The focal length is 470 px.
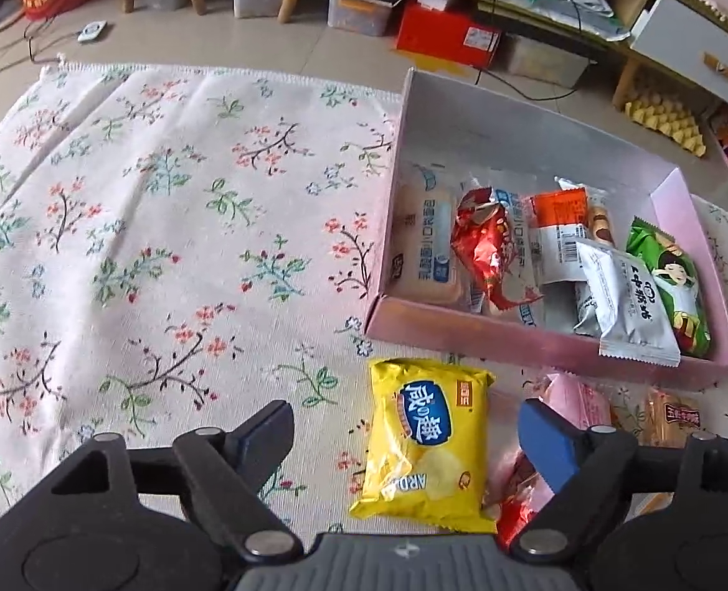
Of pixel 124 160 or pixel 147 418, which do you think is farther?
pixel 124 160

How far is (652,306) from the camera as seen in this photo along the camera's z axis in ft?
0.769

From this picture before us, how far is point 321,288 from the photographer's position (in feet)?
0.841

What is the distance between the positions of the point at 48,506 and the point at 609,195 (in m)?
0.405

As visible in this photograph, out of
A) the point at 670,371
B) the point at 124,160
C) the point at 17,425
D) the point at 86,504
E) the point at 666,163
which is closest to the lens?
the point at 86,504

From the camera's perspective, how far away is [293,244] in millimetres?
268

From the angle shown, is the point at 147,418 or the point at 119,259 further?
the point at 119,259

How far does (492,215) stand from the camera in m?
0.233

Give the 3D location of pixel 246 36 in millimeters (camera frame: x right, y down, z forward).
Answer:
(-281, -593, 925)

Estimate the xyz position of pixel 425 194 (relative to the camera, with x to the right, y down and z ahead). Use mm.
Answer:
(37, -61, 274)

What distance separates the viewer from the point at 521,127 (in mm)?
329

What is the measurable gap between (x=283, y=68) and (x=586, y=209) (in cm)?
79.6

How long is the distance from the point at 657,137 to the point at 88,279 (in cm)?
127.7

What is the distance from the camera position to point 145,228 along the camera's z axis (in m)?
0.257

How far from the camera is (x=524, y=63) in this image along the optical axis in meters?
0.961

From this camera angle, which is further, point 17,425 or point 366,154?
point 366,154

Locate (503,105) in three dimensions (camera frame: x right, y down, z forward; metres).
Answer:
(0.102, -0.144, 0.316)

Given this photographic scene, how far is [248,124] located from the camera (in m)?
0.311

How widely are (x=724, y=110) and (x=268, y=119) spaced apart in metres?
1.486

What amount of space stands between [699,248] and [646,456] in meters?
0.295

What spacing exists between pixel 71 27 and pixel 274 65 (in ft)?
2.059

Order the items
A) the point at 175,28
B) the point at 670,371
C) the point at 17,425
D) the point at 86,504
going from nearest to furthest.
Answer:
the point at 86,504 < the point at 17,425 < the point at 670,371 < the point at 175,28

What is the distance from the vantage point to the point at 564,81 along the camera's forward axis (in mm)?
978
